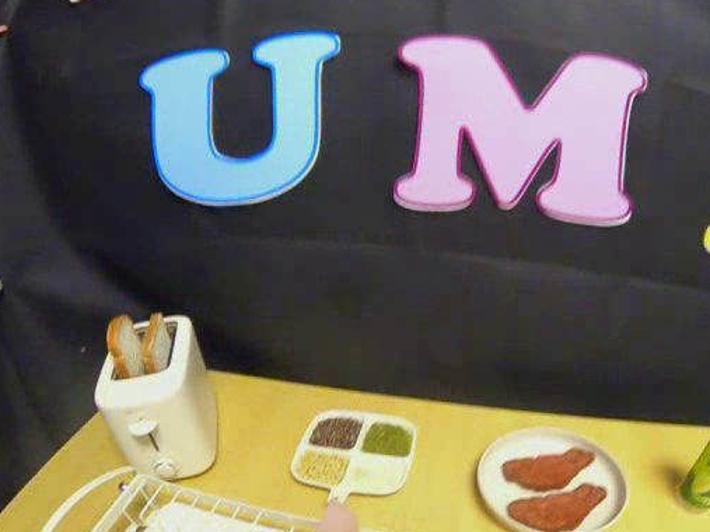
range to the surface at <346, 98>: 24.9 in
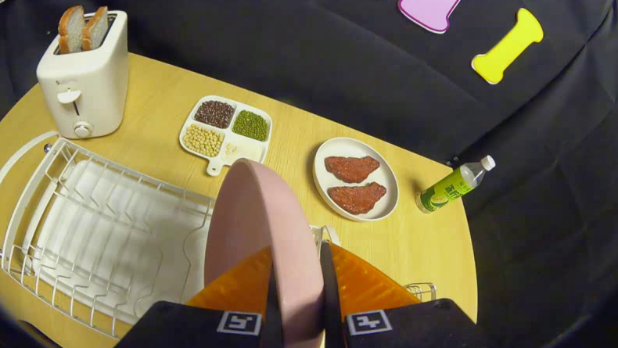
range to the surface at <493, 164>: 16.3 in
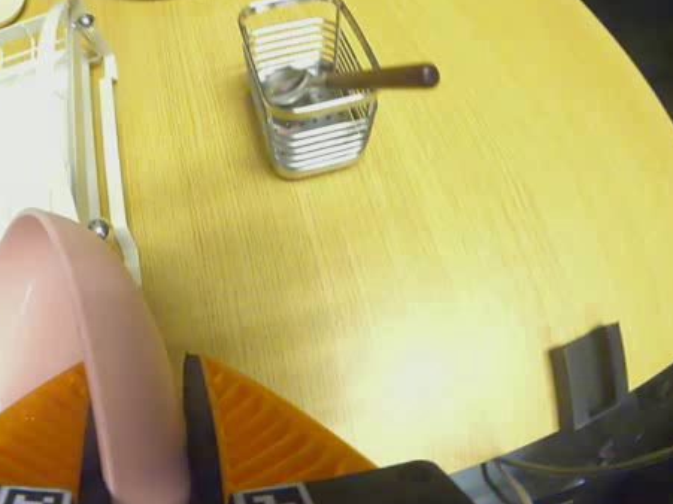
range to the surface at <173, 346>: 11.8 in
